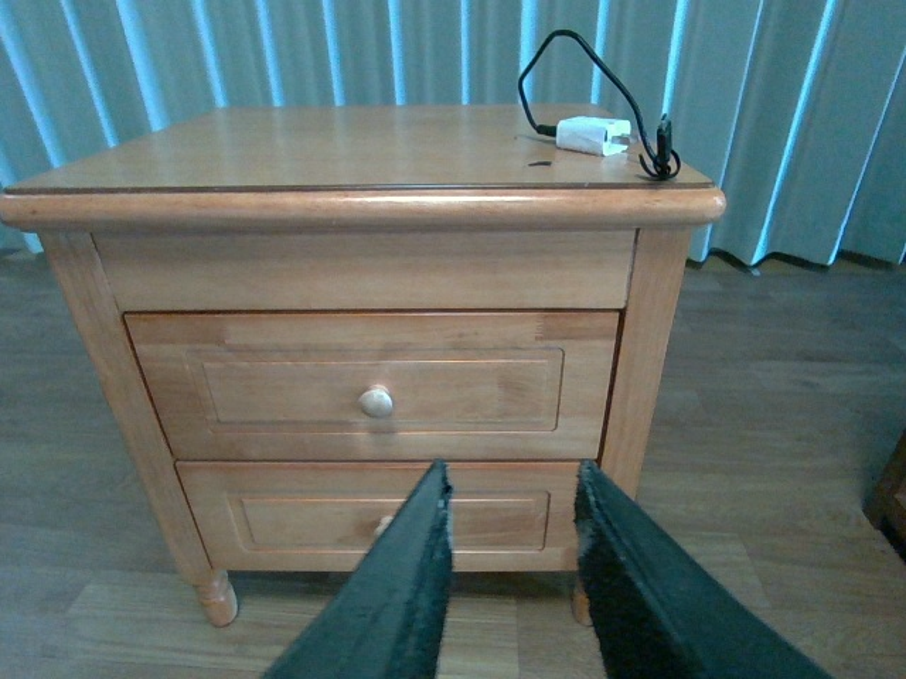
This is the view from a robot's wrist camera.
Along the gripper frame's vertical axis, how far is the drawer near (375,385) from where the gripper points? 18.1 cm down.
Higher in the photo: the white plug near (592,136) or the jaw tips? The white plug near (592,136).
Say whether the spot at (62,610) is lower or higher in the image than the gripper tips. Lower.
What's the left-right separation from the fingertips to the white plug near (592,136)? 9.8 cm right.
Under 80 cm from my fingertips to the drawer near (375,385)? Yes.
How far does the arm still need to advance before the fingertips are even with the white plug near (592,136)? 38.4 cm.
